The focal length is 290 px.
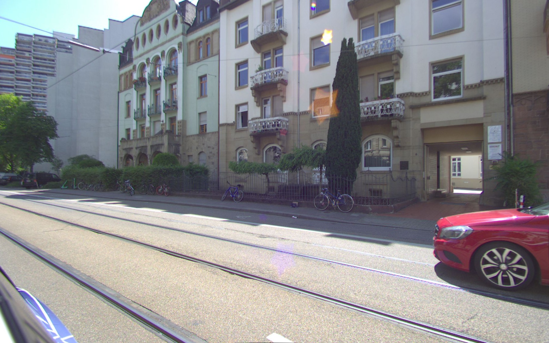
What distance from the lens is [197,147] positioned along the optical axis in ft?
89.5

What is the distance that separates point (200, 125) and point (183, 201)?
13.0m

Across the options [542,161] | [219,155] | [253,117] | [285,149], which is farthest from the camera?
[219,155]

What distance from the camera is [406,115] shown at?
15.6 m

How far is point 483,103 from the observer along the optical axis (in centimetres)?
1363

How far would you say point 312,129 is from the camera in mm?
19653

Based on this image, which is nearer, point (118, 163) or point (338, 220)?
point (338, 220)

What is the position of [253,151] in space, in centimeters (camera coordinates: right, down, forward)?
(-134, -147, 2247)

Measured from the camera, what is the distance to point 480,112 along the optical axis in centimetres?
1366

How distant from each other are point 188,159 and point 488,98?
940 inches

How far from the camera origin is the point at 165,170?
20.9 meters

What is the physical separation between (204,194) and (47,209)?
7.92 metres

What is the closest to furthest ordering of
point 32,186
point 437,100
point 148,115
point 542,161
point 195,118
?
point 542,161, point 437,100, point 195,118, point 148,115, point 32,186

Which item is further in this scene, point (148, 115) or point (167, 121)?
point (148, 115)

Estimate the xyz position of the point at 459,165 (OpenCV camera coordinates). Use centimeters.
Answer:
(2363, -59, 3554)

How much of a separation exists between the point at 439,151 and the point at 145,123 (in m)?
29.6

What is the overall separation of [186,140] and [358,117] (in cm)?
2005

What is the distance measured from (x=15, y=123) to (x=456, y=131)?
180ft

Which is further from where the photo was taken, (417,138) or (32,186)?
(32,186)

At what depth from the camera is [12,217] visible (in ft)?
32.6

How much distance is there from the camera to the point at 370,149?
57.1 feet

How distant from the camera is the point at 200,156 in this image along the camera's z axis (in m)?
27.3

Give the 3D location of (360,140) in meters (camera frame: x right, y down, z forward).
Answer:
(3.94, -1.26, 12.44)
